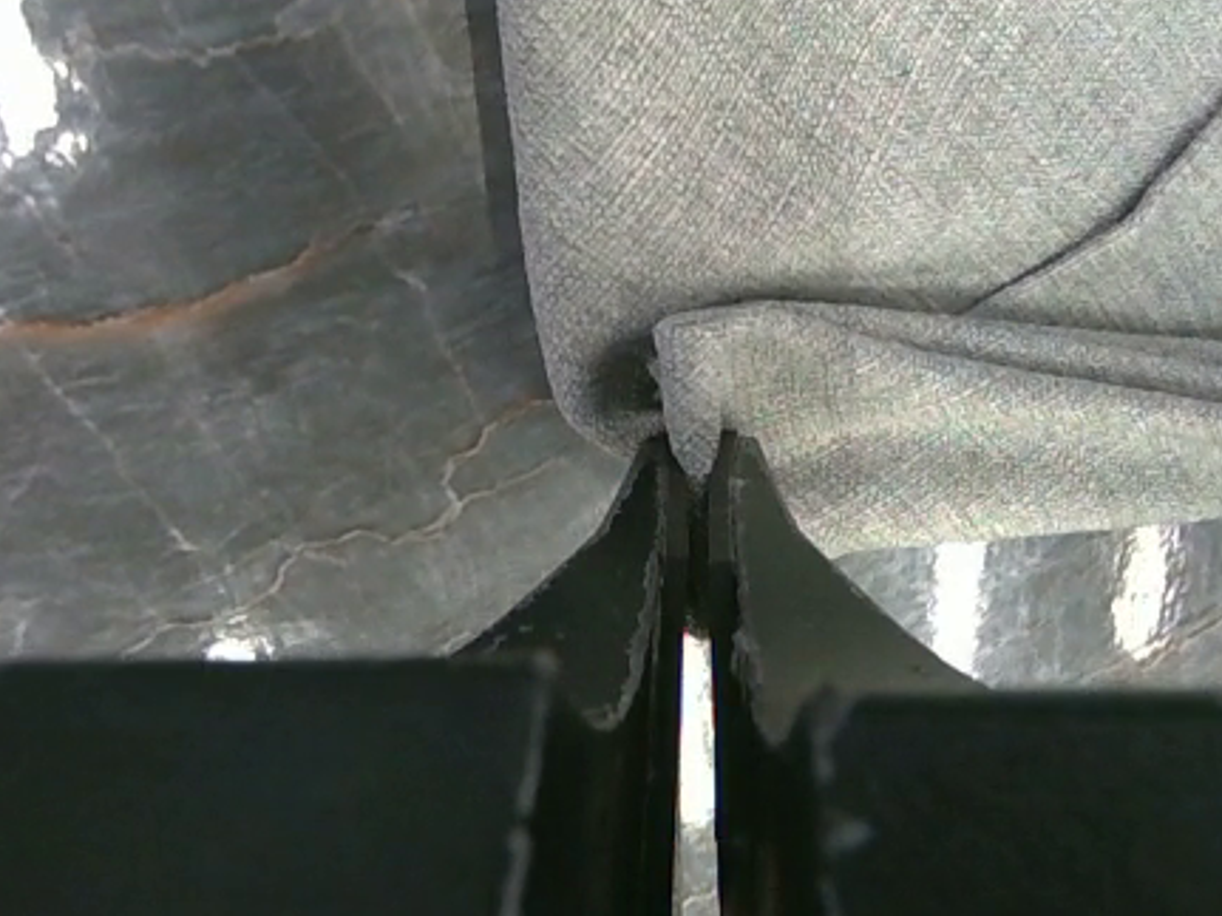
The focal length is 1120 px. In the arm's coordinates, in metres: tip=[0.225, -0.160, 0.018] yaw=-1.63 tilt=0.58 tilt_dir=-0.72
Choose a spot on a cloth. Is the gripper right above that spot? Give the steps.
Cloth: at (1044, 69)
Where the gripper would land: (678, 429)
Offset right in the picture ≈ 0.054 m
Offset up in the picture ≈ 0.047 m
Picture right, in the arm's axes = (cos(yaw), sin(yaw)) = (cos(-1.63), sin(-1.63)) = (-0.059, -0.998)
Picture up, in the arm's axes = (-sin(yaw), cos(yaw)) = (0.998, -0.059)
Move = offset right * picture right + offset up * picture up = 0.054 * (-0.059, -0.998) + 0.047 * (0.998, -0.059) = (0.044, -0.057) m
Goal = tip + move = (0.225, -0.160) + (0.044, -0.057) = (0.269, -0.217) m
Length of the move = sqrt(0.044^2 + (-0.057)^2) = 0.072 m
Lined up (within 0.02 m)? 0.072 >= 0.02, so no
